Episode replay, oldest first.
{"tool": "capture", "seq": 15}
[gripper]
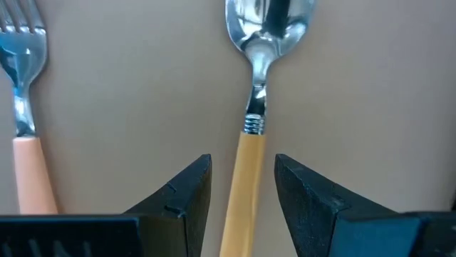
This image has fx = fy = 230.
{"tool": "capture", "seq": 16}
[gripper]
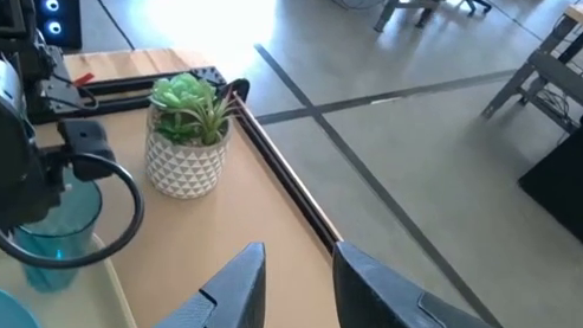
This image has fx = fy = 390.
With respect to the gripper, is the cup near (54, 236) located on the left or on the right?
Left

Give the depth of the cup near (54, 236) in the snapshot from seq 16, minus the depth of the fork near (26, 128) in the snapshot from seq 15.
288 millimeters

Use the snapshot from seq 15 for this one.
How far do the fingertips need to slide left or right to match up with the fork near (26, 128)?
114 millimeters to the left

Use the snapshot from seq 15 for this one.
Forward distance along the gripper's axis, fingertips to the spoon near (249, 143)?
17 millimeters

